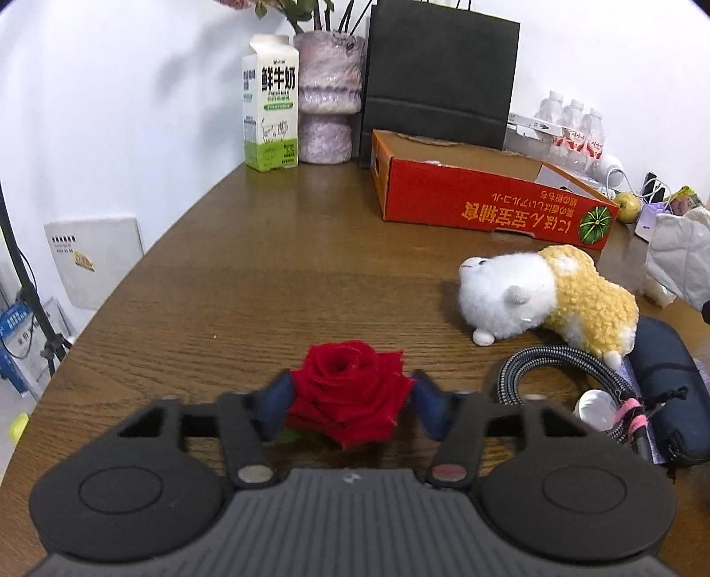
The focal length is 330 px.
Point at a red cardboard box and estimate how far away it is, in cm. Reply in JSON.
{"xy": [427, 181], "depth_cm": 31.7}
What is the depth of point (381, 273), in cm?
26.4
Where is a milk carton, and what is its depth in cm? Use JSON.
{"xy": [270, 67], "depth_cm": 39.8}
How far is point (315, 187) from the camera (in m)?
0.43
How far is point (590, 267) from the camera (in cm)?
19.0
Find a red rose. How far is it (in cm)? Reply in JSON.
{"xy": [351, 389], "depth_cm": 12.6}
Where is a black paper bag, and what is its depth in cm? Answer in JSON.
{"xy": [439, 71], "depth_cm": 44.2}
